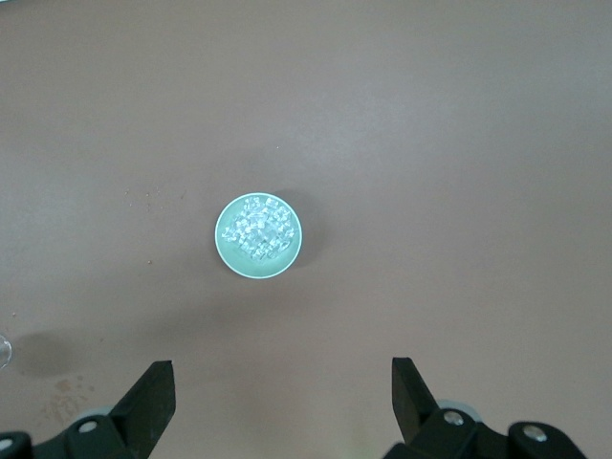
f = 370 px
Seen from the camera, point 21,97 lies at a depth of 0.586 m.
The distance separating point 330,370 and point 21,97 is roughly 0.683 m.
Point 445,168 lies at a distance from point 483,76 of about 0.159 m.
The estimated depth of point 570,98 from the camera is 0.603 m.
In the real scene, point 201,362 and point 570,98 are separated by 0.769 m, point to point.
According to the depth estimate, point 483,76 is 0.595 m from the camera.
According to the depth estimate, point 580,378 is 0.669 m from the camera.
